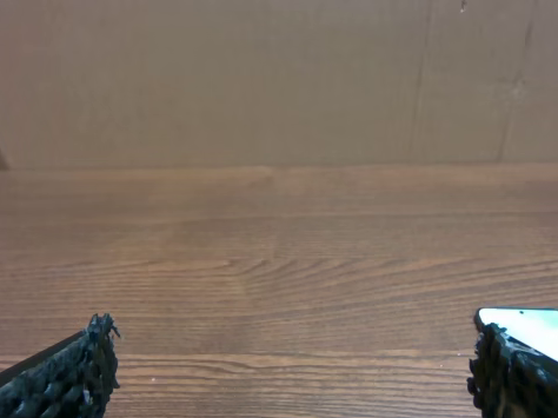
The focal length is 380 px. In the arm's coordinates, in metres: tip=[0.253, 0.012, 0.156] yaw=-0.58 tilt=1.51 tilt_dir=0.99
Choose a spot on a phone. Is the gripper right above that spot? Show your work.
Phone: at (543, 327)
Going straight down, the gripper lands: below the image
Offset right in the image ≈ 0.195 m
Offset up in the image ≈ 0.154 m
Image right, in the arm's axes = (cos(yaw), sin(yaw)) = (cos(-0.58), sin(-0.58)) = (0.836, -0.548)
Image up, in the arm's axes = (-sin(yaw), cos(yaw)) = (0.548, 0.836)
Move = offset right × image right + offset up × image up = 0.195 × (0.836, -0.548) + 0.154 × (0.548, 0.836) = (0.247, 0.022) m
Goal = tip + move = (0.253, 0.012) + (0.247, 0.022) = (0.500, 0.034) m
Length of the move = √(0.247² + 0.022²) = 0.248 m
Lined up (within 0.02 m)? 0.248 ≥ 0.02, so no
